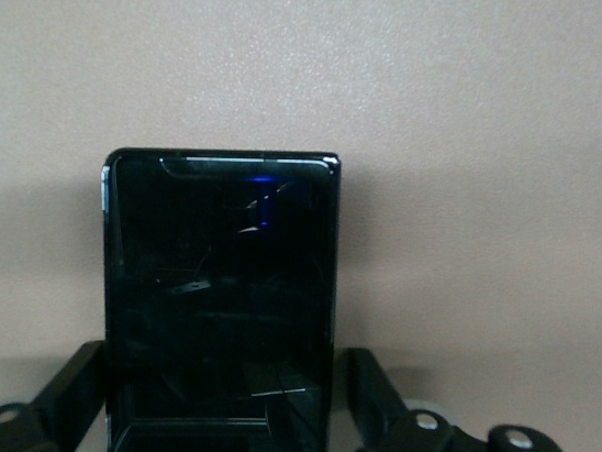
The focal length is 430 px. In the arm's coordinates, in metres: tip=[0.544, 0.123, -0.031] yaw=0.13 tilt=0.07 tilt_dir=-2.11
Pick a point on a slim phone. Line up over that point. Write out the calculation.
Slim phone: at (220, 301)
Spot straight below the gripper: (227, 356)
Gap right in the image ~ 0.003 m
Gap up in the image ~ 0.036 m
Image right, in the arm's axes = (cos(yaw), sin(yaw)) = (cos(0.13), sin(0.13)) = (0.992, 0.130)
Image up, in the arm's axes = (-sin(yaw), cos(yaw)) = (-0.130, 0.992)
Move = gap right * image right + gap up * image up = 0.003 * (0.992, 0.130) + 0.036 * (-0.130, 0.992) = (-0.002, 0.036) m
New position = tip + move = (0.544, 0.123) + (-0.002, 0.036) = (0.542, 0.159) m
Distance to move = sqrt((-0.002)**2 + 0.036**2) = 0.036 m
Lined up before moving (within 0.02 m)? 0.036 >= 0.02, so no
